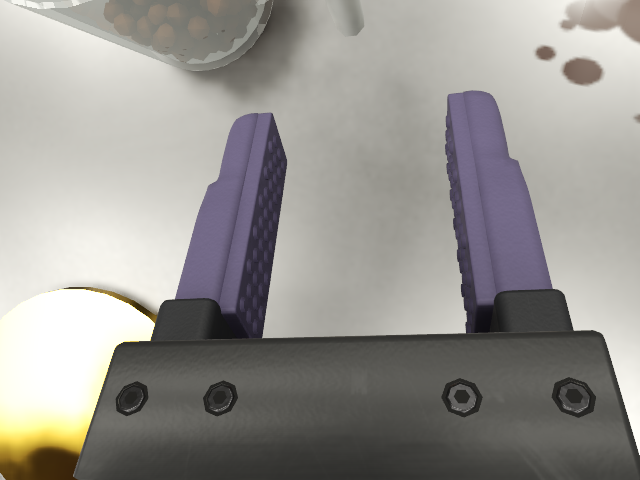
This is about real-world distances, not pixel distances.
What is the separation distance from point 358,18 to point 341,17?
0.40 inches

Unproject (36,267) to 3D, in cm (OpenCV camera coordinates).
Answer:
(-14.0, 1.4, 25.7)

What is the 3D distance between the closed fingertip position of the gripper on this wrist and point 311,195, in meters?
0.106

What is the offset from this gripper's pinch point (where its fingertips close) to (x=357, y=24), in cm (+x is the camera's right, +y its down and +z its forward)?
(0.3, -4.9, 5.6)

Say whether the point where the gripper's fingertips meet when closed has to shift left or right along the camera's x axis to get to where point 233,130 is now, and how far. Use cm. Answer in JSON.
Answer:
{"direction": "left", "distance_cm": 3.0}

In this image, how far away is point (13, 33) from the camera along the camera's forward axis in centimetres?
24.7

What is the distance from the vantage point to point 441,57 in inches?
8.55

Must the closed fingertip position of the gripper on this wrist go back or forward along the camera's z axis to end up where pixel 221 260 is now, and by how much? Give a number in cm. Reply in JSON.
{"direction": "back", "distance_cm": 3.0}

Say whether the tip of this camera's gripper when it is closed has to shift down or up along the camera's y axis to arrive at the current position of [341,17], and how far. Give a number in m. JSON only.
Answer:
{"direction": "up", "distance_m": 0.047}

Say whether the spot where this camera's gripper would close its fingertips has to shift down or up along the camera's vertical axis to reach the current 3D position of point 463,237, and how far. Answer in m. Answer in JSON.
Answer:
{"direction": "down", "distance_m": 0.027}

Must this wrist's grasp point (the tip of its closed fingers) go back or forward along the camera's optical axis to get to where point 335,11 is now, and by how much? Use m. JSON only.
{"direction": "forward", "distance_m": 0.039}

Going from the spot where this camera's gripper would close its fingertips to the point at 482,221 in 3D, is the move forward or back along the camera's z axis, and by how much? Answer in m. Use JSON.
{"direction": "back", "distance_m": 0.034}

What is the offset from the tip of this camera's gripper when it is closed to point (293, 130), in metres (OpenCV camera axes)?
(-0.022, -0.021, 0.103)

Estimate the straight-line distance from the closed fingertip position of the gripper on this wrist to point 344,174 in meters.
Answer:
0.101

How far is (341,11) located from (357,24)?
0.019 metres

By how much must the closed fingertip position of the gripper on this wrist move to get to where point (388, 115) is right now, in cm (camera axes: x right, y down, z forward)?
(1.9, -2.6, 9.6)

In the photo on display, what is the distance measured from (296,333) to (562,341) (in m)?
0.180

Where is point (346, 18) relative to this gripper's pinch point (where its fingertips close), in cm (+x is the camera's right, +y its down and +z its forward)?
(-0.1, -4.7, 4.6)

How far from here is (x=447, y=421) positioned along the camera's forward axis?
63 millimetres

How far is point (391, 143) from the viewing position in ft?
0.735
